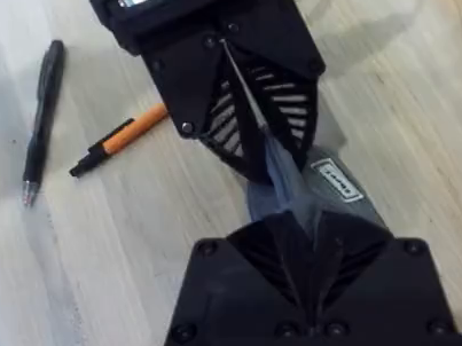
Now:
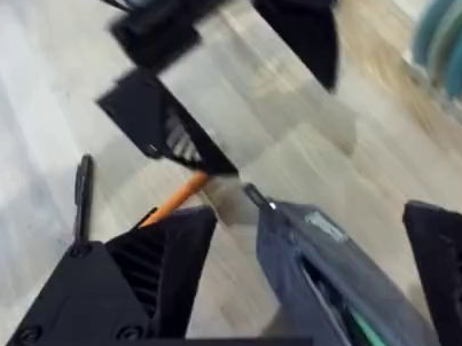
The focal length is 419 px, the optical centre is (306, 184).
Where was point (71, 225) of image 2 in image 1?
[30, 123]
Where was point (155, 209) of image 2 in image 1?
[131, 120]
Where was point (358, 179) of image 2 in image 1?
[390, 119]
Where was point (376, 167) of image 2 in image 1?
[416, 107]
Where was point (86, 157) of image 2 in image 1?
[57, 43]
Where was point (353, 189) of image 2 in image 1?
[382, 131]
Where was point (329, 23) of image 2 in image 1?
out of view
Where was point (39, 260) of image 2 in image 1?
out of view
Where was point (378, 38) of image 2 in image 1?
out of view
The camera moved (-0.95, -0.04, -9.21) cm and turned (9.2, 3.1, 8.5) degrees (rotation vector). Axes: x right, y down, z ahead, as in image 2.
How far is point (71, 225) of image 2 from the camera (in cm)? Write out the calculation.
Same point in image 1: (30, 123)
Lens distortion: small
Corrected for the turn = (30, 123) rotated by (-9.2, -3.1, -8.5) degrees = (-4, 234)
Parallax in x = -4 - 71 = -75 px
Pixels from centre = -4 - 306 = -310 px
Depth = (focal length * move right - pixels from centre * move ahead) / parallax = (419 * (-0.95) - (-310) * (-9.21)) / (-75) = (-398.05 - 2855.1) / (-75) = -3253.15 / (-75) = 43.4 cm
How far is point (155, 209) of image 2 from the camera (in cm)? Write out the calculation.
Same point in image 1: (131, 120)
Lens distortion: small
Corrected for the turn = (131, 120) rotated by (-9.2, -3.1, -8.5) degrees = (102, 215)
Parallax in x = 102 - 155 = -53 px
Pixels from centre = 102 - 306 = -204 px
Depth = (focal length * move right - pixels from centre * move ahead) / parallax = (419 * (-0.95) - (-204) * (-9.21)) / (-53) = (-398.05 - 1878.84) / (-53) = -2276.89 / (-53) = 43.0 cm
